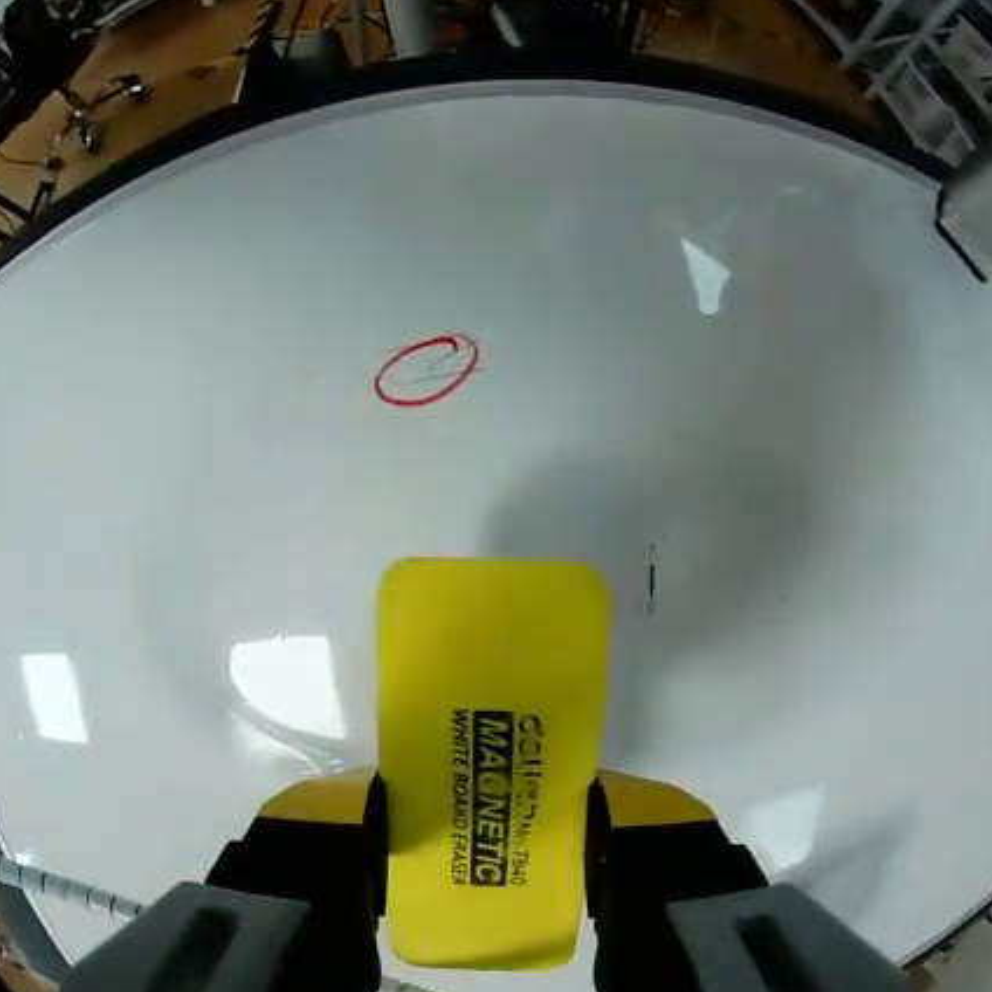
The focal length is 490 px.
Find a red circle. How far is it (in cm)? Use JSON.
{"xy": [424, 370], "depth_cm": 16.2}
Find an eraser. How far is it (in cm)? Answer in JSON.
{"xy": [494, 763], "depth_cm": 9.0}
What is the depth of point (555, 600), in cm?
9.5
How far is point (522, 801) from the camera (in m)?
0.089
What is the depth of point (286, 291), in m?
0.161
